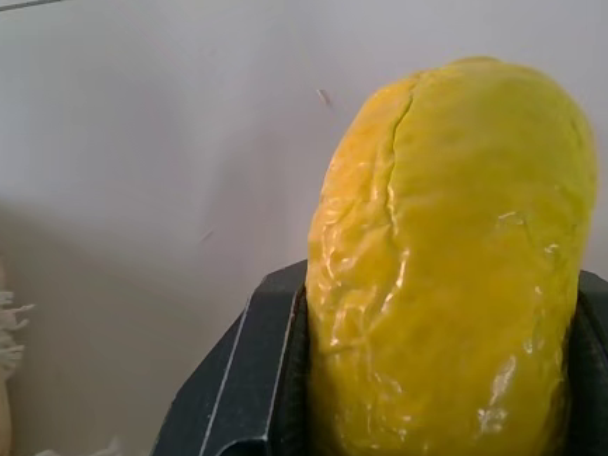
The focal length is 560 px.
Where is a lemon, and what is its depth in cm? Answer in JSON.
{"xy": [447, 289], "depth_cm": 6.2}
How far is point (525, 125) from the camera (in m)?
0.073
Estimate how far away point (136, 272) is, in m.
0.133
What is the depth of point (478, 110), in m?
0.073
